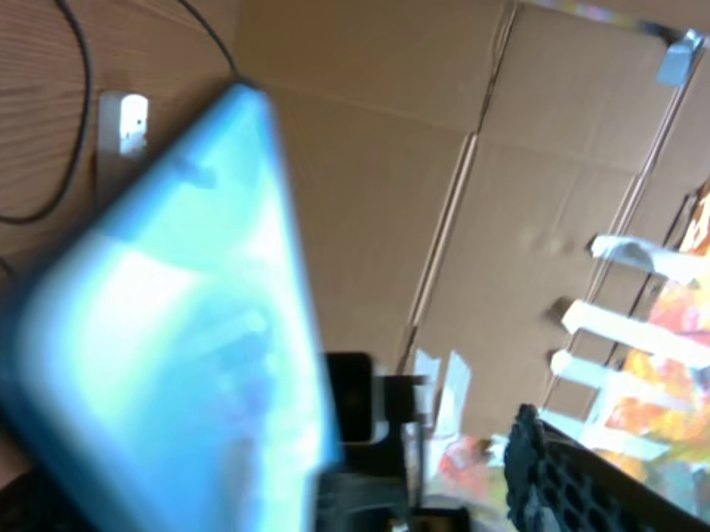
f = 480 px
the spot at (330, 68) camera distance:
825 mm
depth at the spot at (645, 28):
791 mm
the spot at (524, 254) z distance from camera:
916 mm
depth of the spot at (460, 325):
965 mm
which nearer the spot at (114, 53) vs the spot at (570, 114):
the spot at (114, 53)
the spot at (700, 77) distance from viewpoint:
811 mm
